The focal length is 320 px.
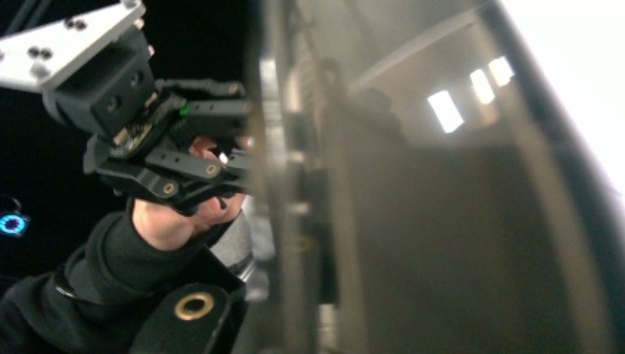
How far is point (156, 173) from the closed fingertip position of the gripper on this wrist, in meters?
0.110

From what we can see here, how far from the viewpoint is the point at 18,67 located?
0.465 ft

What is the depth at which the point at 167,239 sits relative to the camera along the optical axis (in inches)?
8.67

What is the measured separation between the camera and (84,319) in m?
0.282

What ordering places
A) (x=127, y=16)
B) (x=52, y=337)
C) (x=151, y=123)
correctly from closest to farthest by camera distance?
(x=127, y=16) → (x=151, y=123) → (x=52, y=337)

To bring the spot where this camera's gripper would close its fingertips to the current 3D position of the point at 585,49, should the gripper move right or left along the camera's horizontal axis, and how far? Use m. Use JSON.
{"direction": "right", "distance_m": 0.157}

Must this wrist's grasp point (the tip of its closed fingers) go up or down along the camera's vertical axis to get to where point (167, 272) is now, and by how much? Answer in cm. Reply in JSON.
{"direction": "down", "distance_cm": 6.8}

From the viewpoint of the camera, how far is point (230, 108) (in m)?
0.184

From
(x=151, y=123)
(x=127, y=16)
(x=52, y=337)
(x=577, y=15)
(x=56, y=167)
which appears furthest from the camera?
(x=56, y=167)

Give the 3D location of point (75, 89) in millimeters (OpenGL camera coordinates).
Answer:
(-108, 40, -145)

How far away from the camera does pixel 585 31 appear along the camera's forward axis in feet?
0.647

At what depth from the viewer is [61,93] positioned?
14.3cm

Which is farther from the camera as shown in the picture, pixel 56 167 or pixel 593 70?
pixel 56 167

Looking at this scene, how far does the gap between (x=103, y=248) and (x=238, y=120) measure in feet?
0.531

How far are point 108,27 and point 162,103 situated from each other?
0.154 ft

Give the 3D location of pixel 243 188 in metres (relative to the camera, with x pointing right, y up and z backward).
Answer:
(-0.035, -0.006, -0.166)

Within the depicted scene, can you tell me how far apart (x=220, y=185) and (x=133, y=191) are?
5.4 cm

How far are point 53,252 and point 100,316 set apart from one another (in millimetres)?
573

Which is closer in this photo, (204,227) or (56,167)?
(204,227)

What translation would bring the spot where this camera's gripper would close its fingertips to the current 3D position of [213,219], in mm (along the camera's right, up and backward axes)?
(-76, -22, -105)

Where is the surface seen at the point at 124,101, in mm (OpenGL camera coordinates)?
(-95, 38, -162)

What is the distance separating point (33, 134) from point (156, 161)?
0.706 m

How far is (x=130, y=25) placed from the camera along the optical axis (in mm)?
154

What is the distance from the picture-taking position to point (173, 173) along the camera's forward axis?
0.546ft

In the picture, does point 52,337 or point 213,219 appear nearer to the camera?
point 213,219

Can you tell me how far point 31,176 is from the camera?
0.682m
